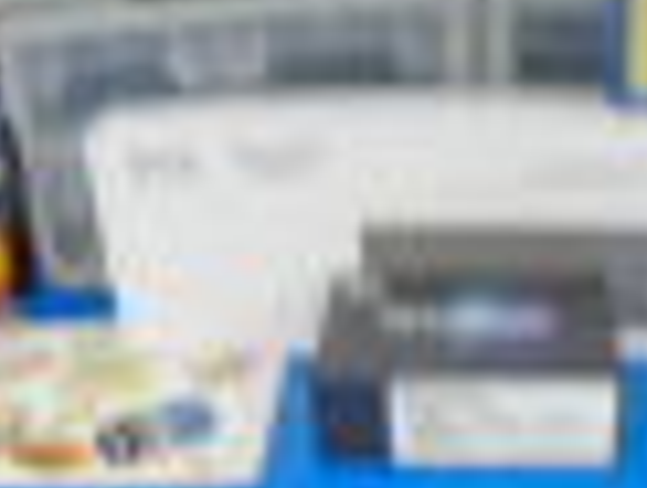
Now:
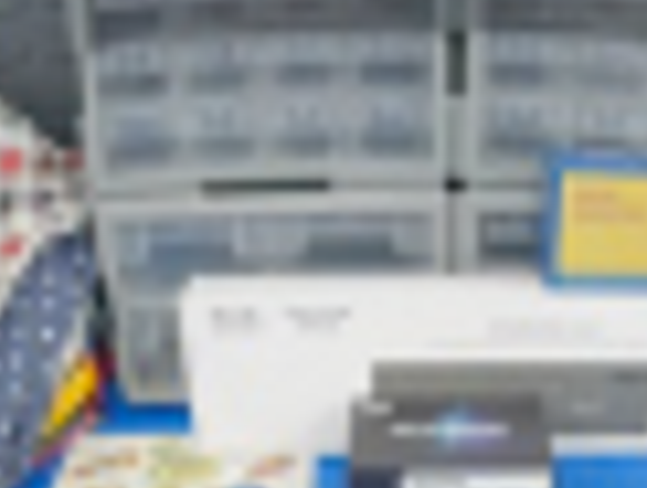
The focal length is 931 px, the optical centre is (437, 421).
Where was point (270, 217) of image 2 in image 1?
[220, 27]
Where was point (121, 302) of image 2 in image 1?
[34, 155]
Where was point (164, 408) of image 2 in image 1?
[91, 294]
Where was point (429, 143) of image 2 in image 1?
out of view
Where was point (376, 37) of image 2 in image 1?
out of view
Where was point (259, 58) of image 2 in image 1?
out of view
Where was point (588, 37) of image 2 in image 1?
out of view
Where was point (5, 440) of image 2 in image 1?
out of view
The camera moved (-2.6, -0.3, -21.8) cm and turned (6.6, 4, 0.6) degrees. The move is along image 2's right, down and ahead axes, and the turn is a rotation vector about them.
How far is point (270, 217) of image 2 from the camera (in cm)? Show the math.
Match in image 1: (220, 27)
Lens distortion: too large to triangulate
Depth by eye ≈ 70.1 cm
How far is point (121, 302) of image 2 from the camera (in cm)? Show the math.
Match in image 1: (34, 155)
Lens distortion: too large to triangulate
Depth by eye ≈ 73.1 cm
